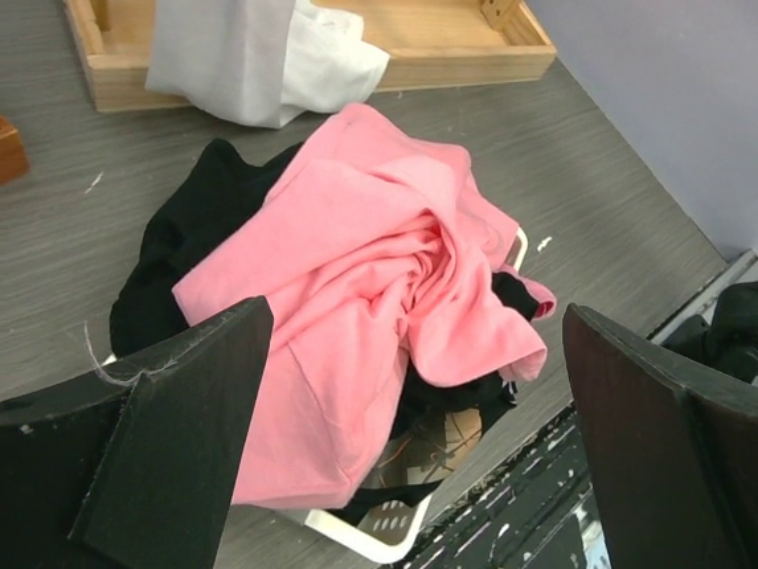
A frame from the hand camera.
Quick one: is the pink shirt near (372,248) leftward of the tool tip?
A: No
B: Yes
B
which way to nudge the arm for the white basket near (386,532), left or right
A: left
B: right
A
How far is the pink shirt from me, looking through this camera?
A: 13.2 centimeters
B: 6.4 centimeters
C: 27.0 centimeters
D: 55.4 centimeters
C
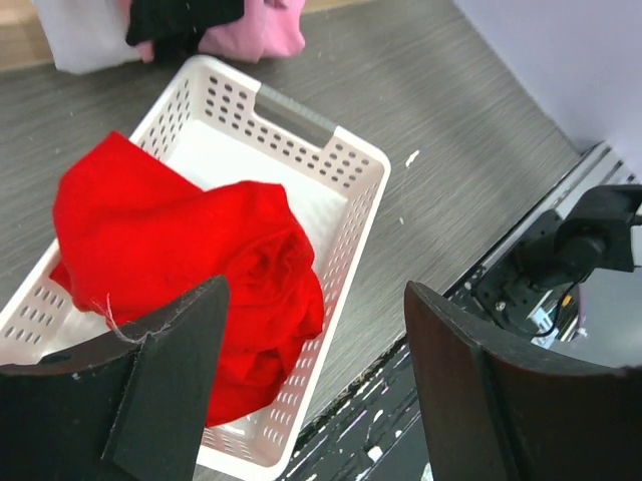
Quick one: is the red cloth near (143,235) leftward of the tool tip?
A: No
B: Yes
B
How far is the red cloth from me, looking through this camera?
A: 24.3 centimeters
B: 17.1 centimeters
A
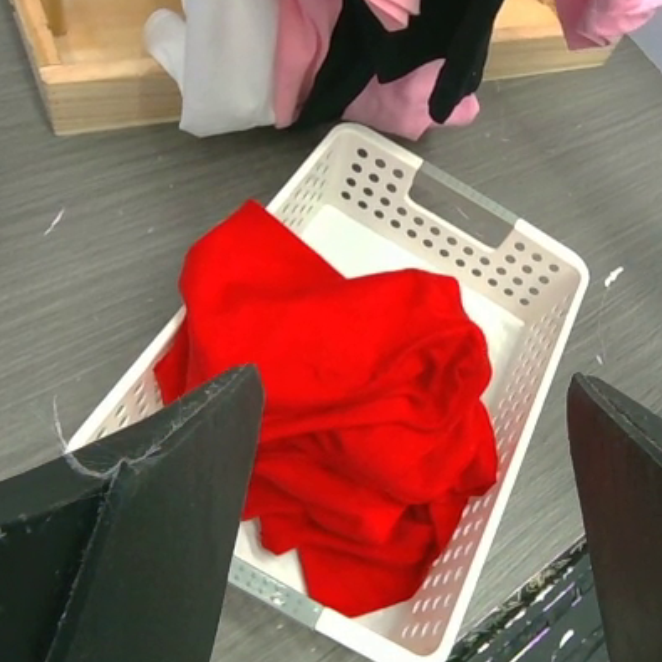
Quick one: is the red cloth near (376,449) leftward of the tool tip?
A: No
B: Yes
B
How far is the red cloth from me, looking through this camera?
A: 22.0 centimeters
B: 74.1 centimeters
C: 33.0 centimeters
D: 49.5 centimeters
C
